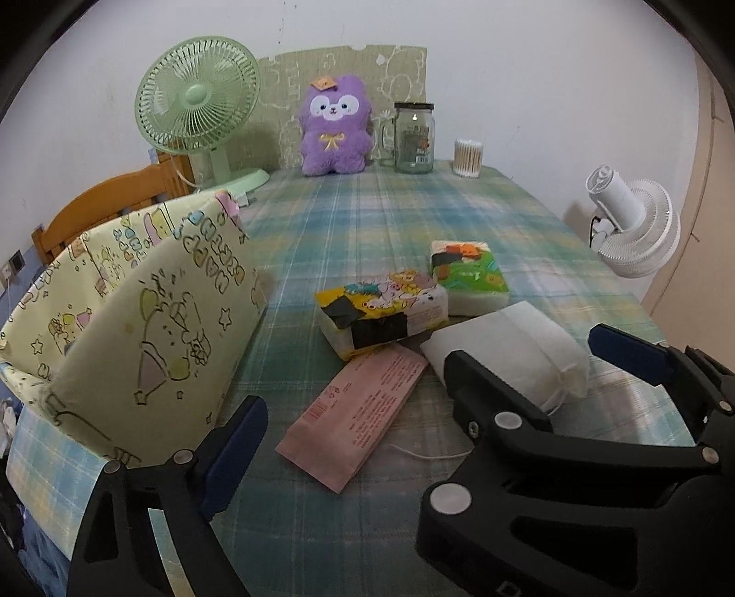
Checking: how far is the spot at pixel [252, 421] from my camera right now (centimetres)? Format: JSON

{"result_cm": 9.2}

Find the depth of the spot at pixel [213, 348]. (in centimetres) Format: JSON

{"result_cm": 13.5}

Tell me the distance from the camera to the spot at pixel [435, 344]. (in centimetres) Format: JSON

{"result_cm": 15.7}

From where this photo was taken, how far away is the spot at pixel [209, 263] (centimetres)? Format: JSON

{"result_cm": 12.8}

